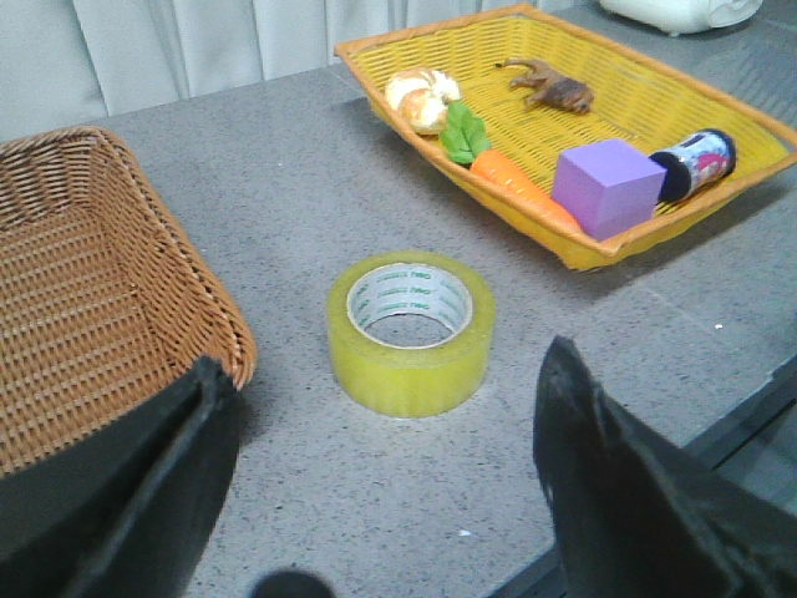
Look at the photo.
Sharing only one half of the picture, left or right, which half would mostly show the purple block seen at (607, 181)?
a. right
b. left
a.

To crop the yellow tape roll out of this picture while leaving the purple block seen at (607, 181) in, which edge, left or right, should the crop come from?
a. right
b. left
b.

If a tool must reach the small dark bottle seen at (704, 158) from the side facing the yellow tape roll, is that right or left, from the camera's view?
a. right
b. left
b.

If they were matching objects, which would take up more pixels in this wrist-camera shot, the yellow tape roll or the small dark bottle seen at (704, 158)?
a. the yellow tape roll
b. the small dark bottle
a.

